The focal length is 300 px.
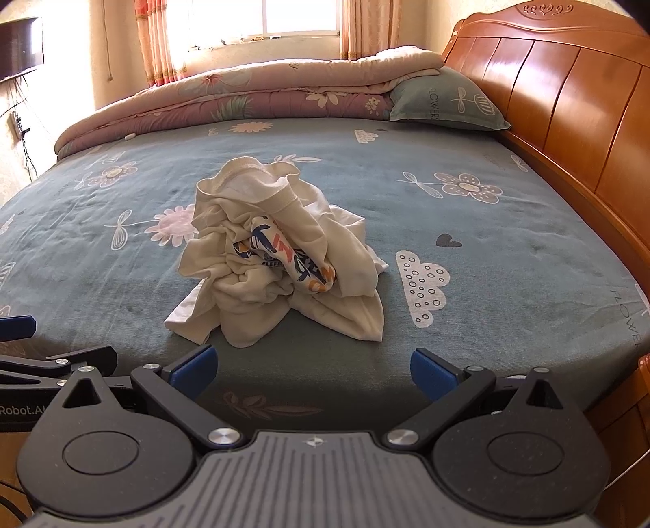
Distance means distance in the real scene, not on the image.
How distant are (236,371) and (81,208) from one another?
0.62 m

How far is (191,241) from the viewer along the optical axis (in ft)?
0.97

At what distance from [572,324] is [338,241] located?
0.34 metres

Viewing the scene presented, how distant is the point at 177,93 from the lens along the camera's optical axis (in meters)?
0.97

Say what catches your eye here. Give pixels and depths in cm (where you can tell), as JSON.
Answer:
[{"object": "curtained window", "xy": [300, 16]}, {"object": "wooden headboard", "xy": [569, 89]}, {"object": "folded pink quilt", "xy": [252, 97], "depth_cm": 98.5}, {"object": "grey-green pillow", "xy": [447, 101], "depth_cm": 82.6}]

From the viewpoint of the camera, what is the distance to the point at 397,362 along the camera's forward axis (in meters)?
0.29

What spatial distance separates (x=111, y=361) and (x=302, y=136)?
0.84 m

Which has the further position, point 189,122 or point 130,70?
point 130,70

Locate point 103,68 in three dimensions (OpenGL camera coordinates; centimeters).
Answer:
(-184.4, 184.4, -165.6)

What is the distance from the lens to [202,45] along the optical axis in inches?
79.31

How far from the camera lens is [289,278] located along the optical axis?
0.31m

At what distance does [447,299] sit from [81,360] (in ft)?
1.20

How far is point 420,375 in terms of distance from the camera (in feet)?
0.40

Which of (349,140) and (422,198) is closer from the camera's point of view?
(422,198)

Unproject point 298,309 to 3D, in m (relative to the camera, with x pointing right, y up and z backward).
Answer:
(-0.018, -0.033, -0.335)

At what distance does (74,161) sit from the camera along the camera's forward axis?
92.0 centimetres

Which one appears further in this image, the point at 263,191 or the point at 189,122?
the point at 189,122

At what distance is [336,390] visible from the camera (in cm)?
28.4
